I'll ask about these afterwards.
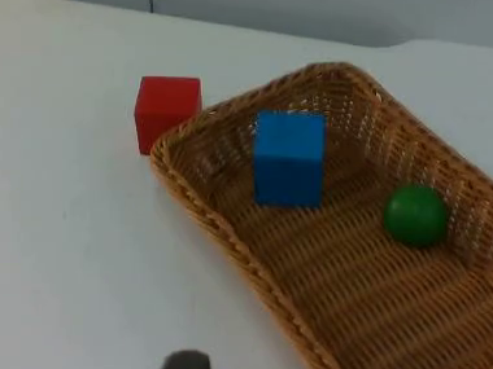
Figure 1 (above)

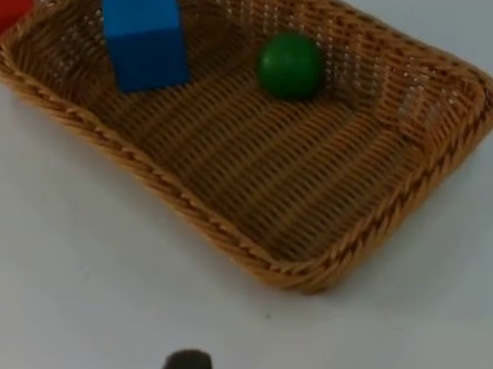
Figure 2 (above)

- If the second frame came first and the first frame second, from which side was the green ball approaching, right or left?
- Left.
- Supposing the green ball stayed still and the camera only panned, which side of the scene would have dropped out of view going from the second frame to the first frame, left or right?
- Right.
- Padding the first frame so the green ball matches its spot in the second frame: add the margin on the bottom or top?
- Bottom.
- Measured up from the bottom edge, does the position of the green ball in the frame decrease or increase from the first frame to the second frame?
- Increase.
